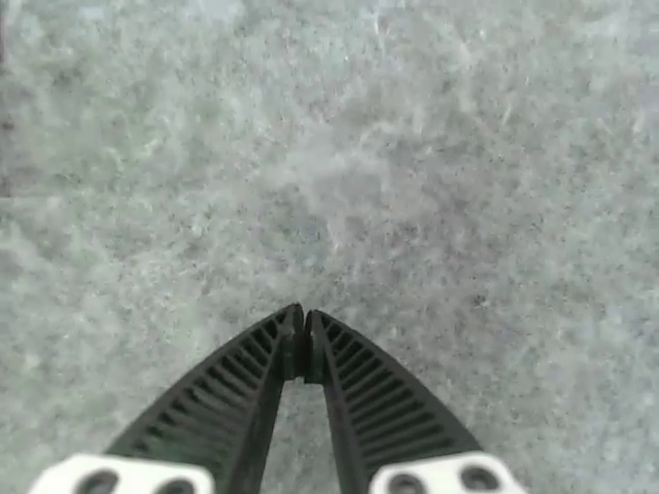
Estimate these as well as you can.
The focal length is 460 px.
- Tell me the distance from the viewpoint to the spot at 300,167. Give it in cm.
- 15.4 cm
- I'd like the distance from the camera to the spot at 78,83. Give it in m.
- 0.148 m
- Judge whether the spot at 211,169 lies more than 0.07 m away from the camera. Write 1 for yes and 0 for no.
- 1
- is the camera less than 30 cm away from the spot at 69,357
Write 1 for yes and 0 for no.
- 1
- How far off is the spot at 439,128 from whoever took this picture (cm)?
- 16.5 cm
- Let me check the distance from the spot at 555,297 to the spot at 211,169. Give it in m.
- 0.123 m
